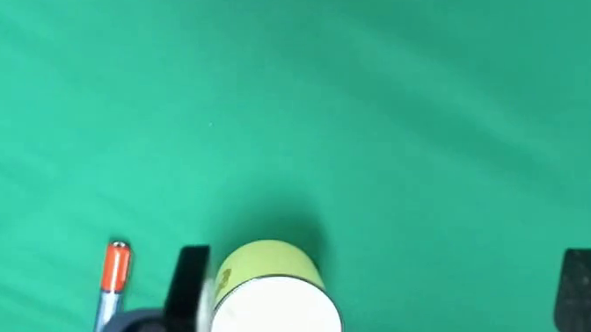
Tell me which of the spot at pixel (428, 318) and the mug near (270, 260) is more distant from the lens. spot at pixel (428, 318)
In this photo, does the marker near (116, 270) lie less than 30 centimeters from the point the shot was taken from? No
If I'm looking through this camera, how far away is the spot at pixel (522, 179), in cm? 52.8
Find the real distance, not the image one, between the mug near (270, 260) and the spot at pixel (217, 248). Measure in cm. 6.7
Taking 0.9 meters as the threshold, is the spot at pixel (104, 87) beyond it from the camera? No
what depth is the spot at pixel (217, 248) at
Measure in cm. 51.3
